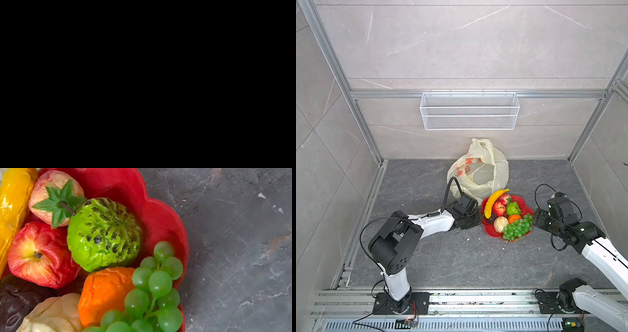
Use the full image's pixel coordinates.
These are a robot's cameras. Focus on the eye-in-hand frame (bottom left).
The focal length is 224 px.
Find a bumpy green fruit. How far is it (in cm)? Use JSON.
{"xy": [104, 234], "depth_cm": 20.5}
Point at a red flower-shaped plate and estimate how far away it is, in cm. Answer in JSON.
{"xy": [117, 177], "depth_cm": 24.5}
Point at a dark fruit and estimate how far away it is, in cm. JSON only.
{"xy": [14, 302], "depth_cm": 22.5}
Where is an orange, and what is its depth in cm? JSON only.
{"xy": [104, 292], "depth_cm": 19.3}
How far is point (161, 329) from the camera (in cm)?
16.8
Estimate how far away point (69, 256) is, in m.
0.235
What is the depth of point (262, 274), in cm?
23.0
